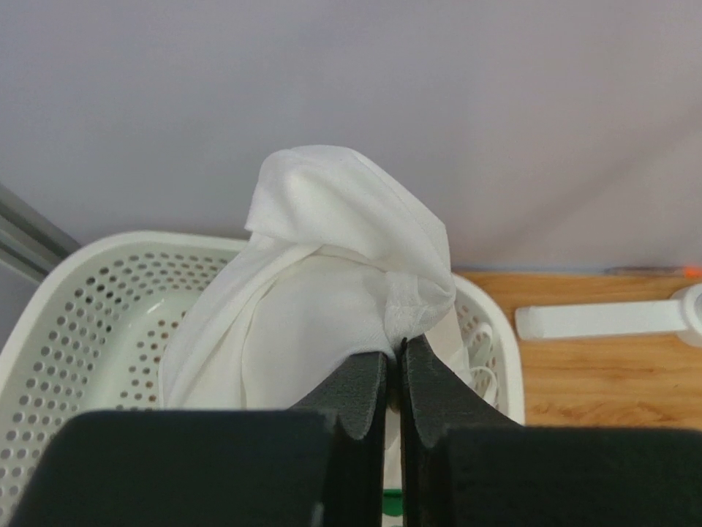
> Which of these two is further from the camera: the cloth at column 330, row 263, the basket at column 45, row 329?
the basket
> Which of these two is further from the camera: point column 8, row 416, point column 678, row 275?
point column 678, row 275
> Which of these two is further from the camera: point column 278, row 388, point column 468, row 173?
point column 468, row 173
> Which of these two is further from the camera: point column 117, row 162, point column 269, row 181?
point column 117, row 162
